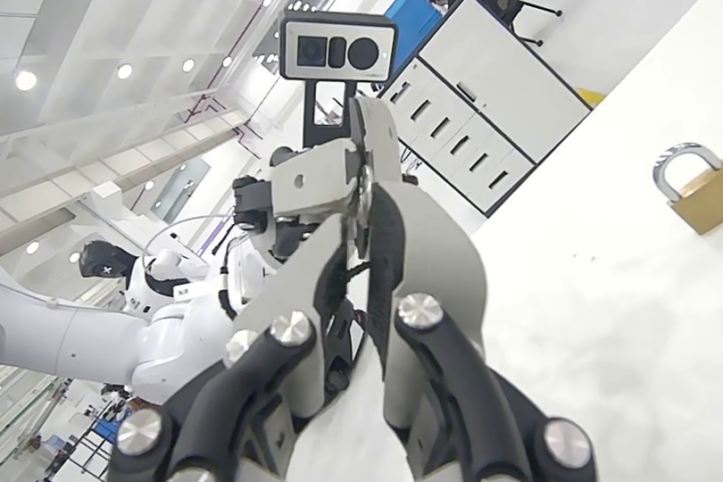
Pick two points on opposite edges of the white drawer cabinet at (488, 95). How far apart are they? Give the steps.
Physical size ≈ 72.5 cm
Edge pixels: (428, 165), (530, 49)
Apparent size = √((530 - 428)² + (165 - 49)²) = 154 px
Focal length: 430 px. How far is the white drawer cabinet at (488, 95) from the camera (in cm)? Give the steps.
Distance = focal length × physical size / apparent size = 430 × 72.5 / 154 = 202.4 cm
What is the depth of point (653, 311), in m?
0.275
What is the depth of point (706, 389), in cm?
21.5
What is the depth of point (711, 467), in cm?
18.9
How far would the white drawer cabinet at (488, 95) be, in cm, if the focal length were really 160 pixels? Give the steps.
Distance = focal length × physical size / apparent size = 160 × 72.5 / 154 = 75.3 cm
